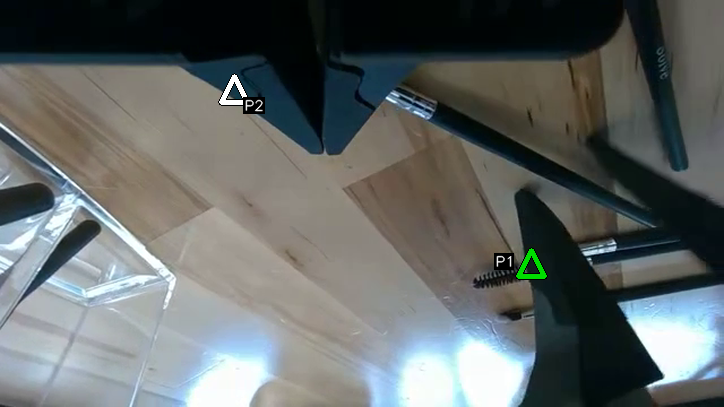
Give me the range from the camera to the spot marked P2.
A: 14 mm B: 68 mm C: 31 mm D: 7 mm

B

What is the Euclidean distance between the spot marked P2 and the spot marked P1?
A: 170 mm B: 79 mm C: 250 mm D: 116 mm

D

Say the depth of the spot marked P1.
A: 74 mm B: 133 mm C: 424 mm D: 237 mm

B

